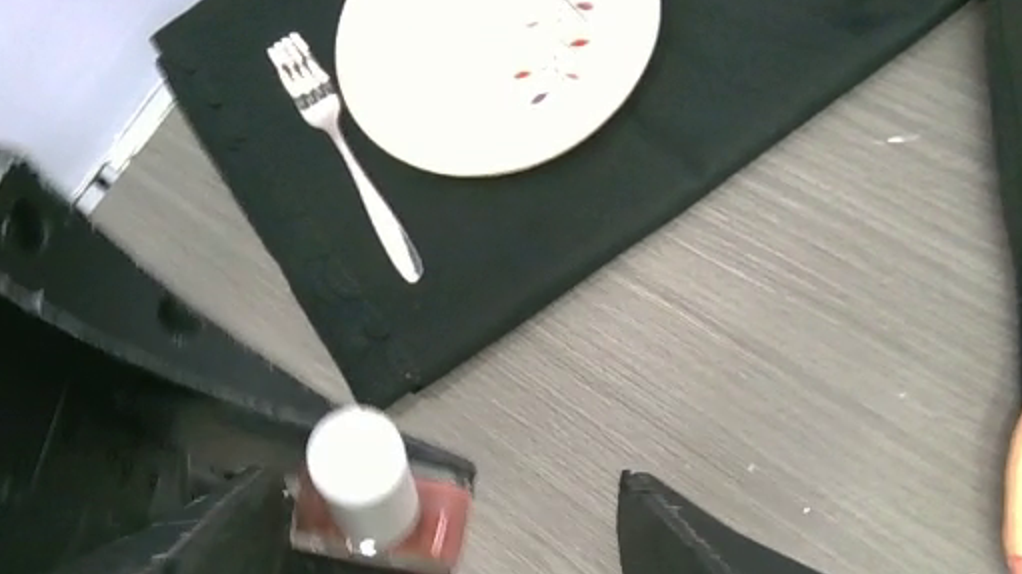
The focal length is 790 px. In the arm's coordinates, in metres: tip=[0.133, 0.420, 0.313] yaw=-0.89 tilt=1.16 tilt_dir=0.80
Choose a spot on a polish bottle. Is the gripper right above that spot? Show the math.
Polish bottle: at (379, 509)
Going straight down, the gripper lands at: (444, 491)
Error right in the image ~ -0.003 m
Error up in the image ~ -0.007 m
Image right, in the arm's axes = (cos(yaw), sin(yaw)) = (cos(-0.89), sin(-0.89)) = (0.629, -0.777)
Image up, in the arm's axes = (-sin(yaw), cos(yaw)) = (0.777, 0.629)
Move = error right * image right + error up * image up = -0.003 * (0.629, -0.777) + (-0.007) * (0.777, 0.629) = (-0.007, -0.002) m
Target = tip + move = (0.133, 0.420) + (-0.007, -0.002) = (0.126, 0.418) m
Distance to move = sqrt((-0.007)**2 + (-0.002)**2) = 0.007 m
Lined up (within 0.02 m)? 0.007 < 0.02, so yes
